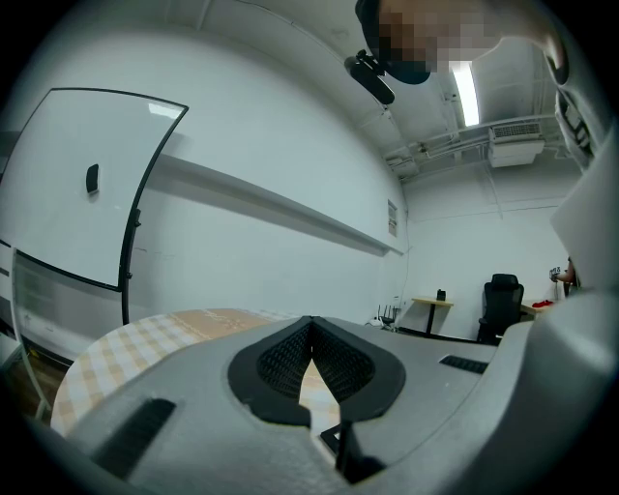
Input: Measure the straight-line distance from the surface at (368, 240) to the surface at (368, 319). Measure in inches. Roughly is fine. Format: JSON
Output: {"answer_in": 44}
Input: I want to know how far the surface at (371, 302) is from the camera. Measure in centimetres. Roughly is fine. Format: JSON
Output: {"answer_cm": 188}
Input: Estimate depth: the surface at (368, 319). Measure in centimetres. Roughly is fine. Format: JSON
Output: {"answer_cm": 183}
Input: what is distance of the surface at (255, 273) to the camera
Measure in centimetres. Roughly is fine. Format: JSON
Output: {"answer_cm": 94}
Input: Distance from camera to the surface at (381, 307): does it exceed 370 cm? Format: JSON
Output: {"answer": false}
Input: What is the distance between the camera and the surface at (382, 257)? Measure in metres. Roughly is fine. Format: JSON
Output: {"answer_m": 2.11}
